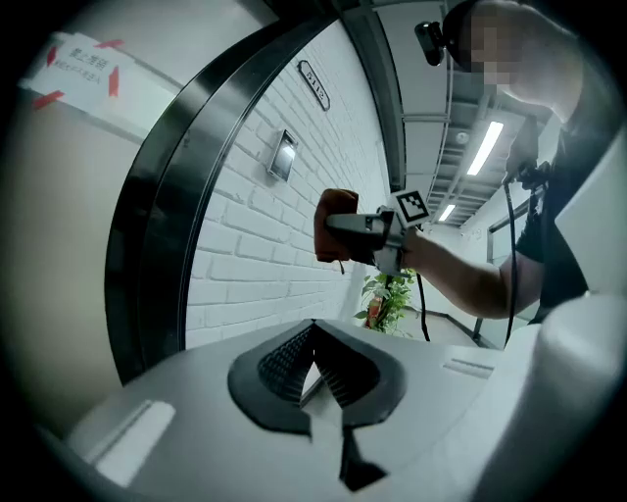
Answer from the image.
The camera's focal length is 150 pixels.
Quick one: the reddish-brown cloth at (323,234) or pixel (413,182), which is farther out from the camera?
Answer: Pixel (413,182)
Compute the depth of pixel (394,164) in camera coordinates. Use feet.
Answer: 9.3 ft
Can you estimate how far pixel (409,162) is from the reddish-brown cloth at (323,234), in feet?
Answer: 10.1 ft
